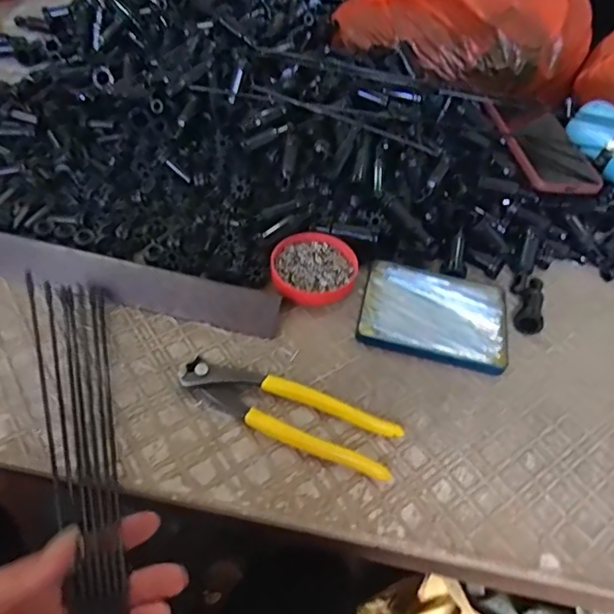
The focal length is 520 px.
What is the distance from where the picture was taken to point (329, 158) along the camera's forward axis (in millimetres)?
517

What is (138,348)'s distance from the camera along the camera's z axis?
16.60 inches

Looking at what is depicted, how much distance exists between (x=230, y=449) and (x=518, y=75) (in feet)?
1.758

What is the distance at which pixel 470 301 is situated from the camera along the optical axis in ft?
1.580

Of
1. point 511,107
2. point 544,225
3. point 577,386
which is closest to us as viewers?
point 577,386

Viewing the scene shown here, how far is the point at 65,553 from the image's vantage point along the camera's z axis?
270mm

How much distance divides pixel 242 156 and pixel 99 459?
1.030 ft

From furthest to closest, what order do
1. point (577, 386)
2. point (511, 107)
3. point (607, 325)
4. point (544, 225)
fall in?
point (511, 107), point (544, 225), point (607, 325), point (577, 386)

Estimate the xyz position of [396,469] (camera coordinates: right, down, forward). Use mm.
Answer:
(64, 115, 367)

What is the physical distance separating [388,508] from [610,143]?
47.3 centimetres

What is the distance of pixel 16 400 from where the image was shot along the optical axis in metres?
0.380

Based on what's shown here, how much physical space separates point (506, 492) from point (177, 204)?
38.2 cm

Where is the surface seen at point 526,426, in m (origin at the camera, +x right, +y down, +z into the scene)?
(0.171, 0.092, 0.399)

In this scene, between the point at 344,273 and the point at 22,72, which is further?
the point at 22,72

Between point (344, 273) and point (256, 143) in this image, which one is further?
point (256, 143)

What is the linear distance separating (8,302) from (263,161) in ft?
0.853

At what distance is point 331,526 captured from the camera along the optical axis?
1.111 feet

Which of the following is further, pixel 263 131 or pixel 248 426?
pixel 263 131

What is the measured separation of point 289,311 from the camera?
45.3cm

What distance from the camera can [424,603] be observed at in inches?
31.26

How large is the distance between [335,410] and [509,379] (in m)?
0.153

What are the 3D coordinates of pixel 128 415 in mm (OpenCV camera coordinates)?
(-127, 78, 380)

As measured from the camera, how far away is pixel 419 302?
0.479 metres
